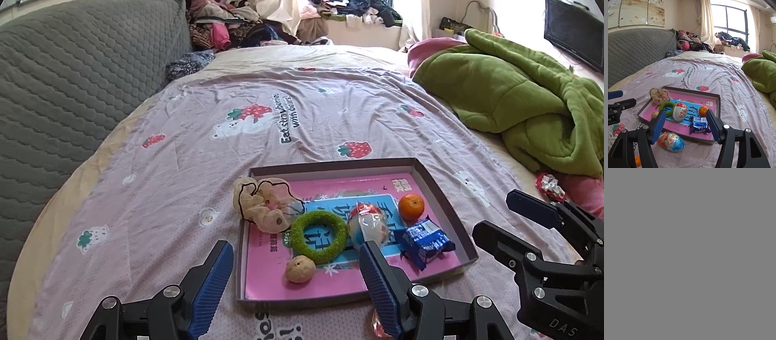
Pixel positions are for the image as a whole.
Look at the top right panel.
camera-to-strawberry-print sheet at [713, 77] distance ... 555mm
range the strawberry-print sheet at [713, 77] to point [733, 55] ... 2438mm
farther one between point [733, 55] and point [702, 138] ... point [733, 55]
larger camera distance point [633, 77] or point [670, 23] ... point [670, 23]
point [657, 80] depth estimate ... 532mm
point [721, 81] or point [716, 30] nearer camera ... point [721, 81]
